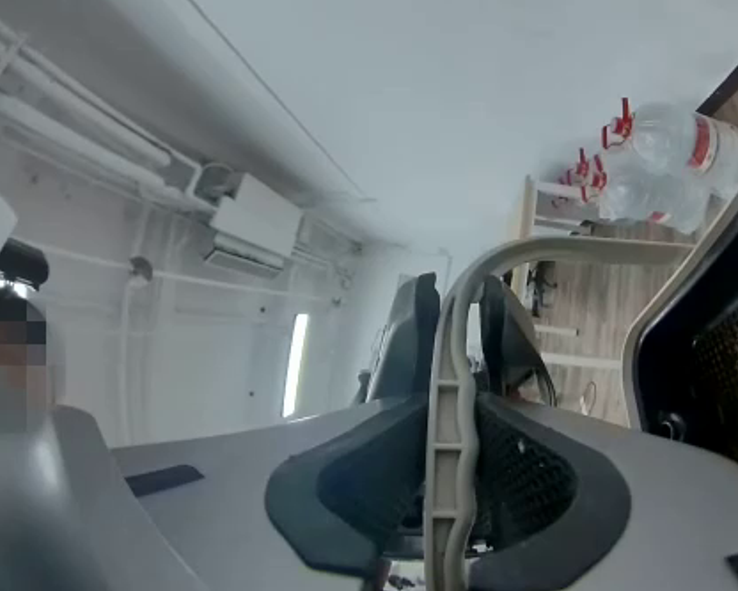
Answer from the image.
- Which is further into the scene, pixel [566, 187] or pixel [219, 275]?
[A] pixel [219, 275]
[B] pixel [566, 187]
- [A] pixel [219, 275]
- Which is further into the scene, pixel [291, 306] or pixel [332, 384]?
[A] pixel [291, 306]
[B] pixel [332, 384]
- [B] pixel [332, 384]
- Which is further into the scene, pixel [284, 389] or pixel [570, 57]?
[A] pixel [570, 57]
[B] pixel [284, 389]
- [B] pixel [284, 389]
